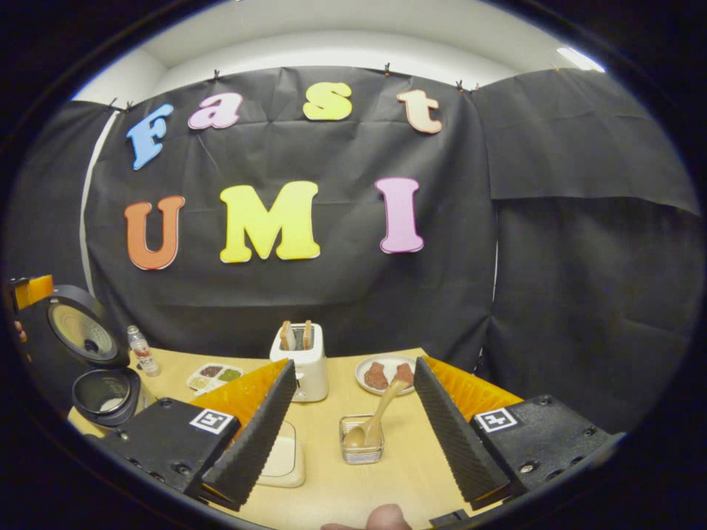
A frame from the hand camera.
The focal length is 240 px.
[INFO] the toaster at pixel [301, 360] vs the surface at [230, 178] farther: the surface at [230, 178]
